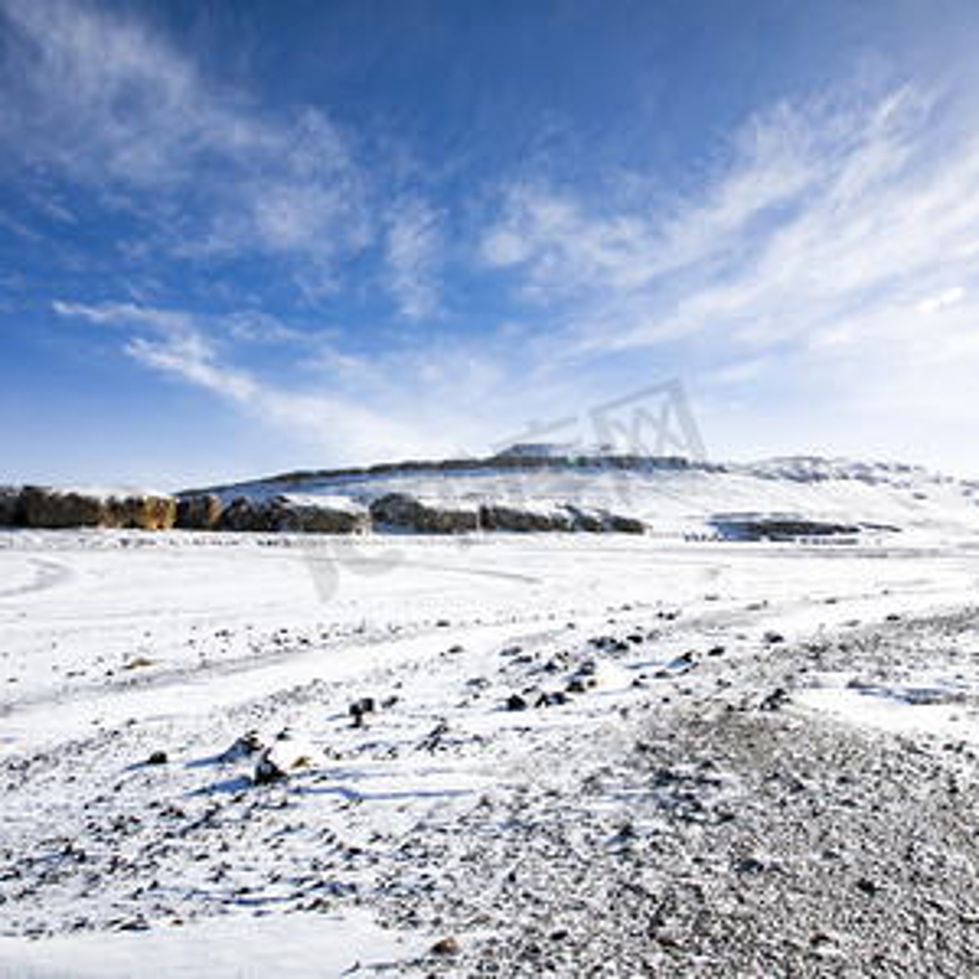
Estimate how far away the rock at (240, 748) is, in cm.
365.6
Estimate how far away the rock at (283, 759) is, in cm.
333.2
